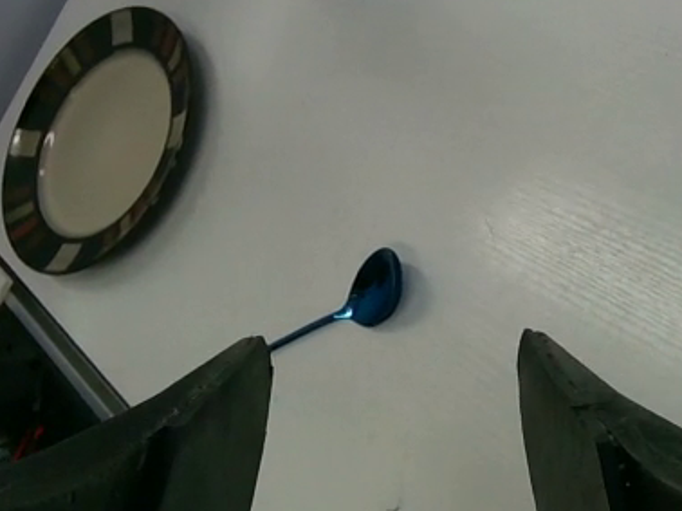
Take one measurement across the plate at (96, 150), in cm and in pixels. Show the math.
Actual size ≈ 22.2 cm
Edge pixels: (68, 270), (128, 8)
Apparent size = √((128 - 68)² + (270 - 8)²) = 269 px
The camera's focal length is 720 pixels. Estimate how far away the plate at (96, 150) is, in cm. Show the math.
Distance from the camera = focal length · actual size / apparent size = 720 · 22.2 / 269 = 59.4 cm
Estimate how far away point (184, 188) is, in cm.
51.7
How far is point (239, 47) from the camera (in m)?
0.527
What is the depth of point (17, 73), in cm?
69.9
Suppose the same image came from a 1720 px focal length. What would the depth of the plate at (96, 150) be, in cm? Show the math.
Distance from the camera = focal length · actual size / apparent size = 1720 · 22.2 / 269 = 141.9 cm
